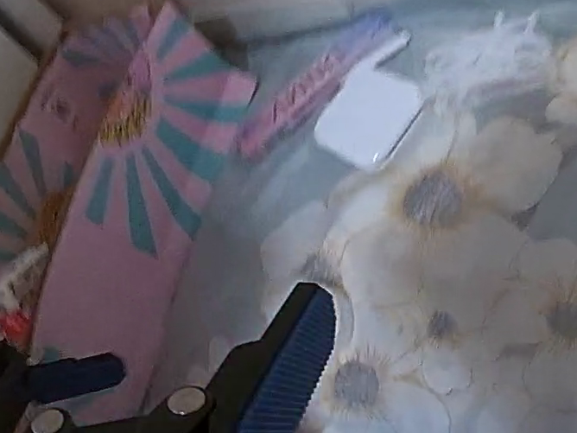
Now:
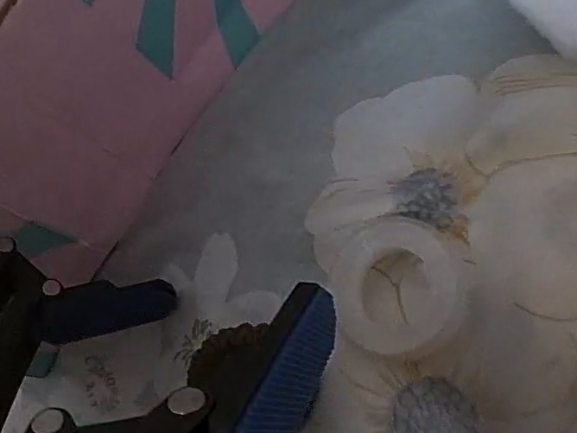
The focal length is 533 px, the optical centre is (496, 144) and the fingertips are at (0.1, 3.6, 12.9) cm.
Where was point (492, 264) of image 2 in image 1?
[357, 291]
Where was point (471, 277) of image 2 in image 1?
[349, 302]
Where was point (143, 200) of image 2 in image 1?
[163, 336]
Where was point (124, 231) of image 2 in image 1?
[157, 357]
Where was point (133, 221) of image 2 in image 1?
[160, 350]
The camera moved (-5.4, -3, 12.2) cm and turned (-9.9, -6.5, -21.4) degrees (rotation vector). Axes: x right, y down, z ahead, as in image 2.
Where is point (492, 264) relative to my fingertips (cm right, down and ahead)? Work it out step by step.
Match in image 1: (357, 291)
Lens distortion: small
Without the rotation = (357, 291) rotated by (9.9, 6.5, 21.4) degrees = (396, 149)
Shift in y = 149 − 264 = -115 px
Pixels from centre = 149 − 144 = 5 px
Depth = (focal length × move down − pixels from centre × move ahead) / shift = (533 × (-3) − 5 × 12.2) / (-115) = (-1599 − 61) / (-115) = -1660 / (-115) = 14.4 cm
Right of the camera = (x − centre x) × depth / focal length = (492 − 496) × 14.4 / 533 = -0.1 cm
Down from the camera = (y − centre y) × depth / focal length = (264 − 144) × 14.4 / 533 = 3.2 cm
From the fingertips = (right, down, depth) − fingertips = (-0.1, 3.2, 14.4) − (0.1, 3.6, 12.9) = (-0.2, -0.4, 1.5) cm
If I closed now, would that point be between the fingertips? no
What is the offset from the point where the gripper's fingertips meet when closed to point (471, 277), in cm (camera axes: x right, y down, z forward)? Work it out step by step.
Match in image 1: (349, 302)
Lens distortion: significant, but it mostly cancels in the depth
Without the rotation = (349, 302) rotated by (9.9, 6.5, 21.4) degrees = (386, 155)
Shift in y = 155 − 277 = -122 px
Pixels from centre = 155 − 144 = 11 px
Depth = (focal length × move down − pixels from centre × move ahead) / shift = (533 × (-3) − 11 × 12.2) / (-122) = (-1599 − 134.2) / (-122) = -1733.2 / (-122) = 14.2 cm
Right of the camera = (x − centre x) × depth / focal length = (471 − 496) × 14.2 / 533 = -0.7 cm
Down from the camera = (y − centre y) × depth / focal length = (277 − 144) × 14.2 / 533 = 3.5 cm
From the fingertips = (right, down, depth) − fingertips = (-0.7, 3.5, 14.2) − (0.1, 3.6, 12.9) = (-0.8, -0.1, 1.3) cm
If I closed now, would that point be between the fingertips? maybe
